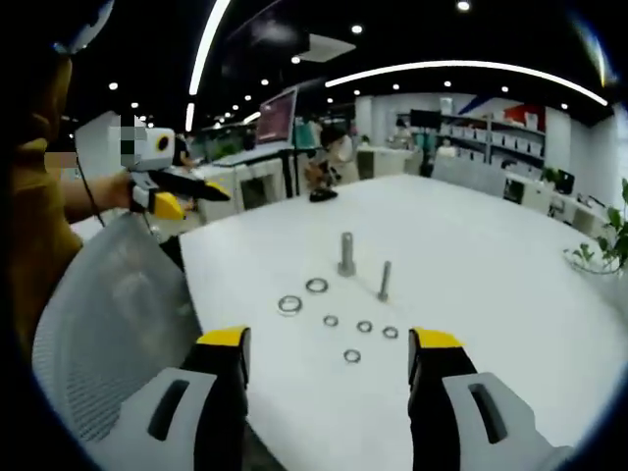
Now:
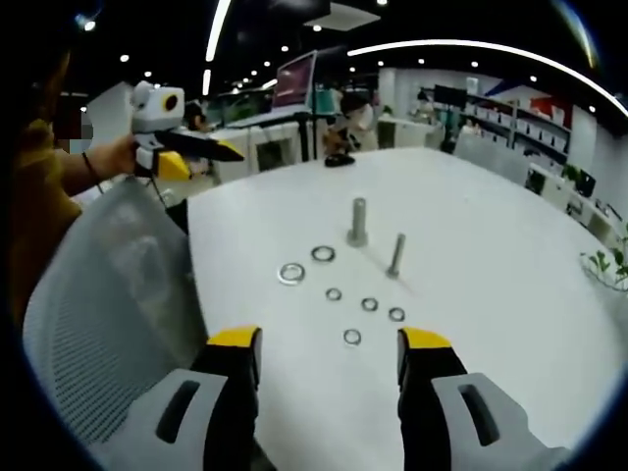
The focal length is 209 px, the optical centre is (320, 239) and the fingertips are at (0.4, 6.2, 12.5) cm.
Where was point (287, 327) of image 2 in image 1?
[291, 352]
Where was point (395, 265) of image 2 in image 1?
[385, 290]
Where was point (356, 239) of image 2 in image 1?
[346, 270]
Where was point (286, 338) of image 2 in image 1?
[287, 363]
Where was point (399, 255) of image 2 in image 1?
[387, 281]
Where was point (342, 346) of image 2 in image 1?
[342, 365]
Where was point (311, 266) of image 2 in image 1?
[307, 297]
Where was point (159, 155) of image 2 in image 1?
[155, 195]
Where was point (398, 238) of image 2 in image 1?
[385, 266]
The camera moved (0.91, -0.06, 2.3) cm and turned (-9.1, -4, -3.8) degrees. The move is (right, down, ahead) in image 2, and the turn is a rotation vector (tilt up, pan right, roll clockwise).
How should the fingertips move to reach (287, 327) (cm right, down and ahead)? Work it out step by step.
Match in image 1: (291, 352)
Lens distortion: too large to triangulate
Depth by eye ≈ 19.8 cm
Right of the camera ≈ -3.3 cm
Down from the camera ≈ 8.9 cm
From the fingertips = (right, down, depth) - fingertips = (-3.3, 8.9, 19.8) - (0.4, 6.2, 12.5) = (-3.7, 2.7, 7.3) cm
Would the fingertips close on that exact spot? no
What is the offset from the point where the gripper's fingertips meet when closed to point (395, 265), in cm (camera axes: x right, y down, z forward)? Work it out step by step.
Match in image 1: (385, 290)
Lens distortion: small
With the camera's turn undone = (385, 290) rotated by (9.1, 4, 3.8) degrees = (397, 261)
Shift in y = 261 - 265 = -4 px, too small to triangulate
Depth by eye ≈ 23.8 cm
Right of the camera ≈ 9.0 cm
Down from the camera ≈ 3.1 cm
From the fingertips = (right, down, depth) - fingertips = (9.0, 3.1, 23.8) - (0.4, 6.2, 12.5) = (8.6, -3.1, 11.3) cm
Would the fingertips close on that exact spot? no
